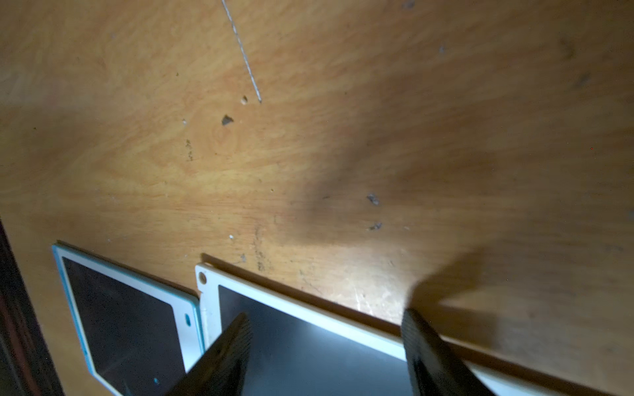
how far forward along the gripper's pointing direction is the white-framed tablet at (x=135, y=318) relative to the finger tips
About 0.077 meters along the axis.

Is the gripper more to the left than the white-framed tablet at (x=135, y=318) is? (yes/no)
no

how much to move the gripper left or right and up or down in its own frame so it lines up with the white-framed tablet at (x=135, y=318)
You'd move 0.174 meters left and 0.103 meters down.

